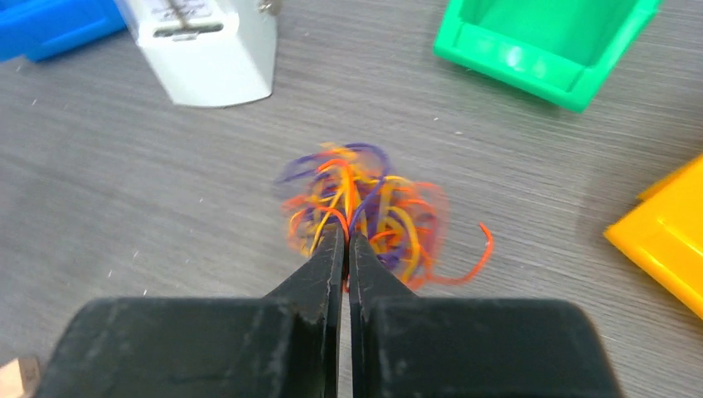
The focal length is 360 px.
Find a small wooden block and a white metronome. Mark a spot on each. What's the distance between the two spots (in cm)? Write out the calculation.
Small wooden block: pixel (21, 371), depth ≈ 23.6 cm
White metronome: pixel (206, 39), depth ≈ 26.1 cm
Gap in the image plane ≈ 25.7 cm
Depth gap = 26.1 - 23.6 = 2.5 cm
Distance = sqrt(gap in the image plane^2 + depth gap^2) = sqrt(25.7^2 + 2.5^2) = 25.8 cm
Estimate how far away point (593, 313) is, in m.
0.226
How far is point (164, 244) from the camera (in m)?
0.274
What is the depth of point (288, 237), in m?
0.266
